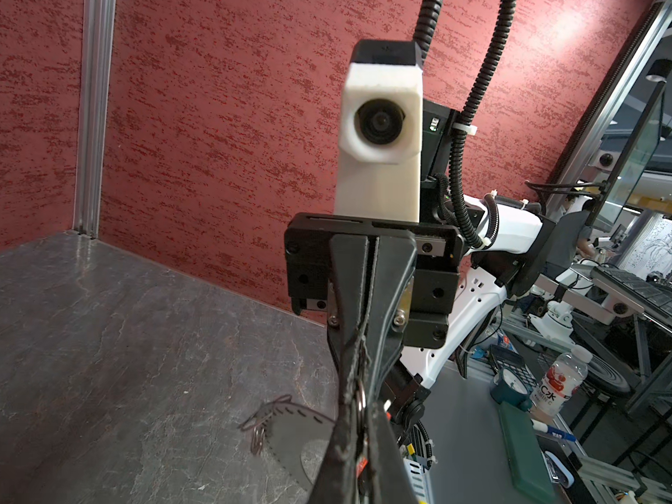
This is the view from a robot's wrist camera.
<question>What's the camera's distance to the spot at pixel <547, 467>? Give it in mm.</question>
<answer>552 millimetres</answer>
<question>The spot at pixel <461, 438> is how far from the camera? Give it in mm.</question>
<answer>578 millimetres</answer>
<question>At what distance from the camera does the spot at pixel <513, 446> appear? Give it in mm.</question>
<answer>568 millimetres</answer>
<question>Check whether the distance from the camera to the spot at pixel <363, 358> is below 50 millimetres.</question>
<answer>No</answer>
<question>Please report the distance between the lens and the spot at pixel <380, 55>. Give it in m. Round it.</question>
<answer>0.12 metres</answer>
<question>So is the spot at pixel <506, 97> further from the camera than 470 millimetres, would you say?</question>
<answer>Yes</answer>
